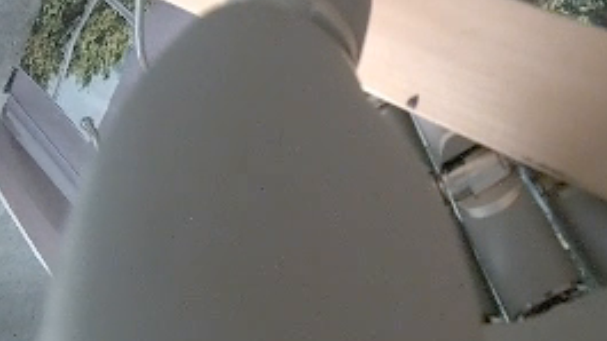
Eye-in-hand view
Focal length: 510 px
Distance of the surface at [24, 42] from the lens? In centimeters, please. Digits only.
102.0
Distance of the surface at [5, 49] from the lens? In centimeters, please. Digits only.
106.0
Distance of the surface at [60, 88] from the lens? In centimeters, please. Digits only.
95.3
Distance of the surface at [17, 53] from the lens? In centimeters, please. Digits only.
103.1
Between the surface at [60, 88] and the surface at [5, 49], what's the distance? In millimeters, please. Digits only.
192
